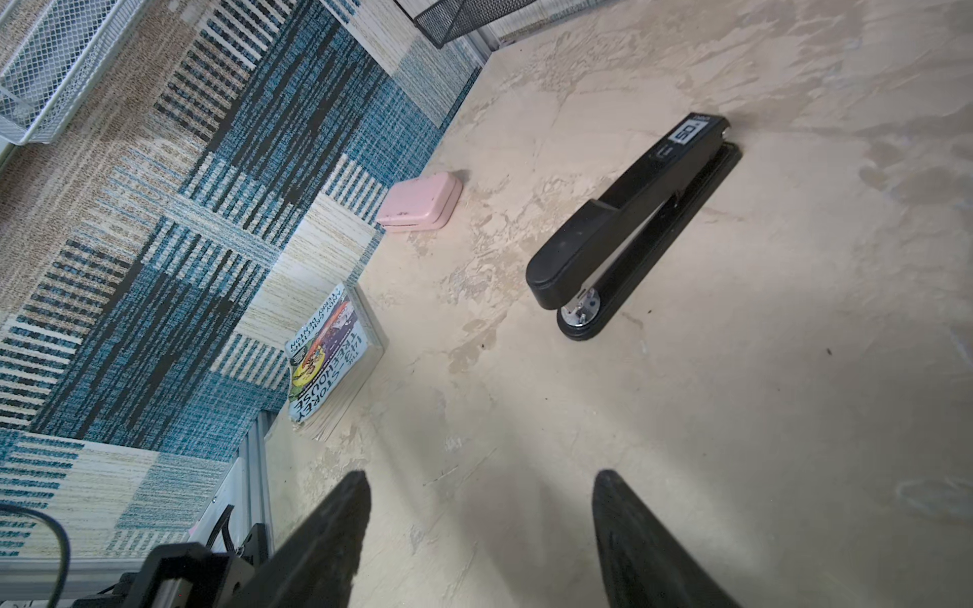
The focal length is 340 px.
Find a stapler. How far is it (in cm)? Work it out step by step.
Pixel: (589, 267)
Edges: (553, 309), (712, 115)
Size in the image = √((712 − 553)² + (309 − 115)²) = 251 px
Real size ≈ 14.1 cm
Depth = focal length × real size / size in the image = 340 × 14.1 / 251 = 19.1 cm
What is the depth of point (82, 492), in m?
0.50
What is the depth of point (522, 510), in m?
0.21
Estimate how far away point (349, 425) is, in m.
0.39
